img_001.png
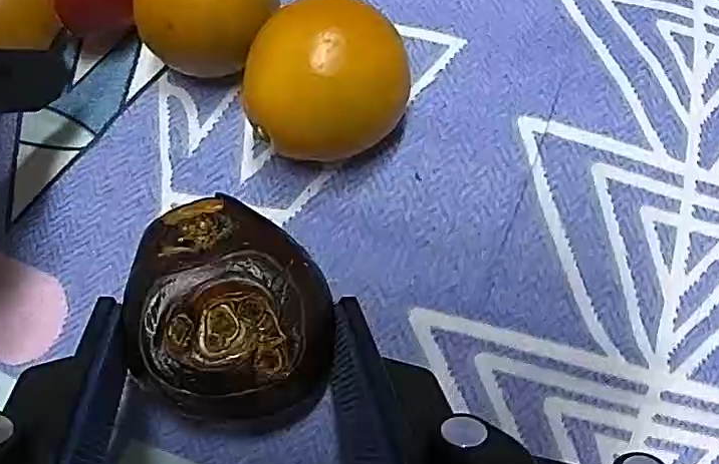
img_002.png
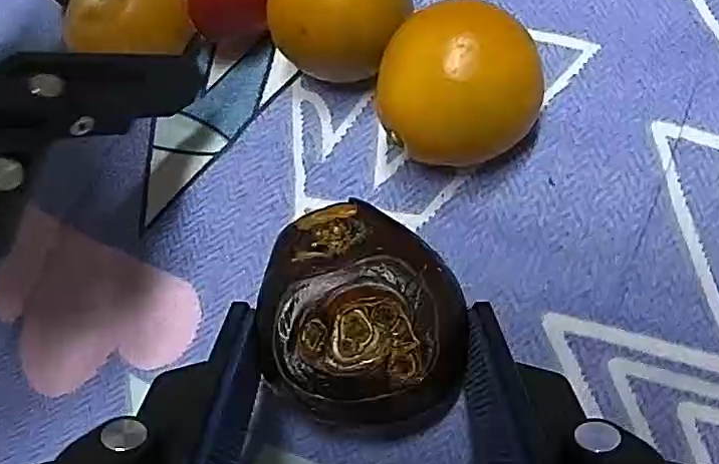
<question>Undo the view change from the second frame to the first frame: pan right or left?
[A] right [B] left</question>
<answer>[B]</answer>
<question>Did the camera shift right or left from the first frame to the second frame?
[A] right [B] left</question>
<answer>[B]</answer>
